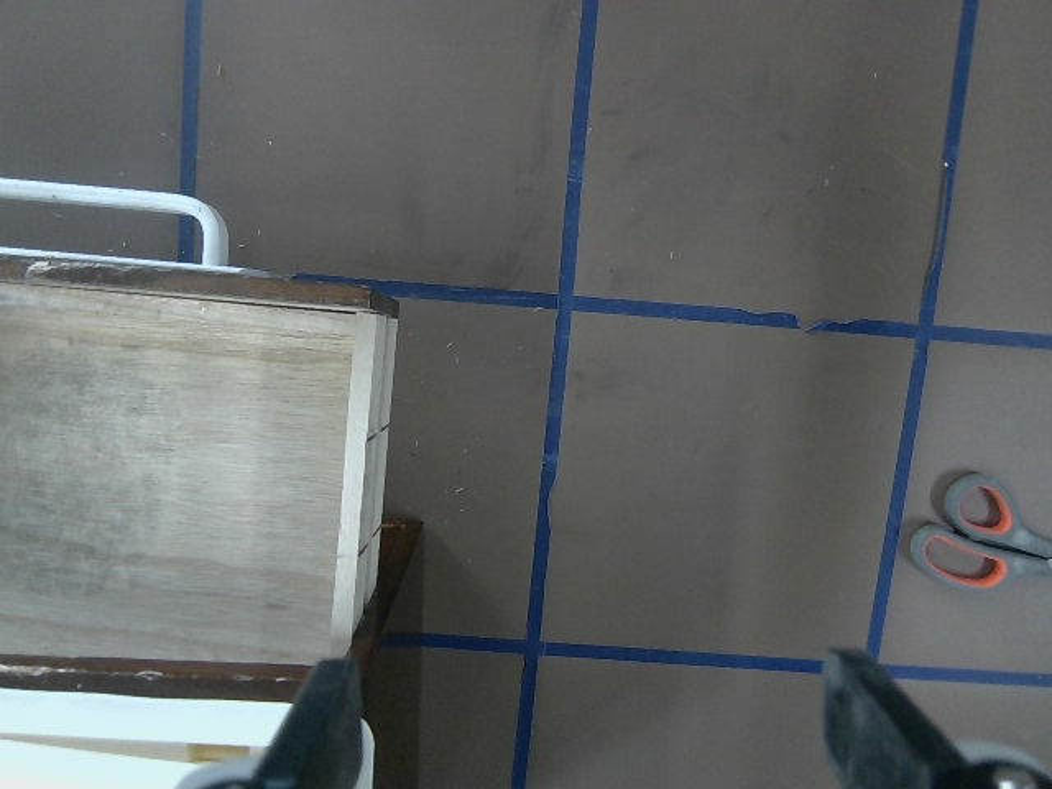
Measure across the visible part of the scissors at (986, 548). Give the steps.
True size: about 6.5 cm
Edge pixels: (959, 585), (1017, 508)
Apparent size = sqrt((1017 - 959)^2 + (585 - 508)^2) = 96 px
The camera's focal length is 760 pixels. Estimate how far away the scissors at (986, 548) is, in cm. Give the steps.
Depth = focal length * true size / apparent size = 760 * 6.5 / 96 = 51.5 cm
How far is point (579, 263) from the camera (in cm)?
49.2
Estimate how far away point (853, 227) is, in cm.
49.2
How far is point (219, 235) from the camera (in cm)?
33.9
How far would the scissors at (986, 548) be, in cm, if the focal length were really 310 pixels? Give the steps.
Depth = focal length * true size / apparent size = 310 * 6.5 / 96 = 21.0 cm
